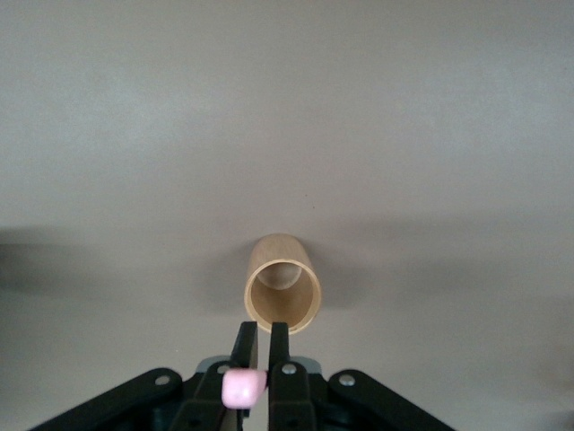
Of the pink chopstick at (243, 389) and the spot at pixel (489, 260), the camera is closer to the pink chopstick at (243, 389).
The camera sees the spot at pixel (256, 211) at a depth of 469 mm.
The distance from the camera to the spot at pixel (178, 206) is 463 mm.
